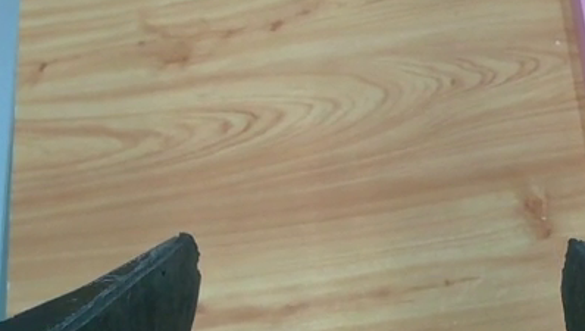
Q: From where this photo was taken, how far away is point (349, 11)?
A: Close to 0.430 metres.
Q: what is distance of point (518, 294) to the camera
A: 0.352 metres, roughly.
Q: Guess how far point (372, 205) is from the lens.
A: 0.384 metres.
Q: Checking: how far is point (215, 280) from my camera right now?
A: About 0.386 metres.
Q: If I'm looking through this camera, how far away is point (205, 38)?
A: Its depth is about 0.441 metres.
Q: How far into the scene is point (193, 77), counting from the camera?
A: I'd say 0.433 metres.
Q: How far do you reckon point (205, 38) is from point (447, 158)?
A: I'd say 0.182 metres.
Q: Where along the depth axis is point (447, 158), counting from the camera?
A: The camera is 0.385 metres from point (447, 158).
